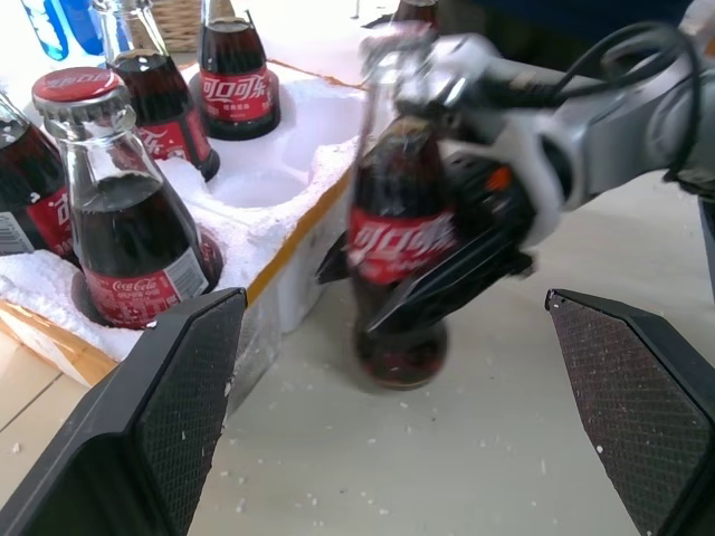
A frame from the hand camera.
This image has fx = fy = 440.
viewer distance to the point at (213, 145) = 32 cm.
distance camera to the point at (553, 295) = 10 cm.
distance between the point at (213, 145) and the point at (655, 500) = 32 cm.
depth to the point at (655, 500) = 7 cm.
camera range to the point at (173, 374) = 7 cm.
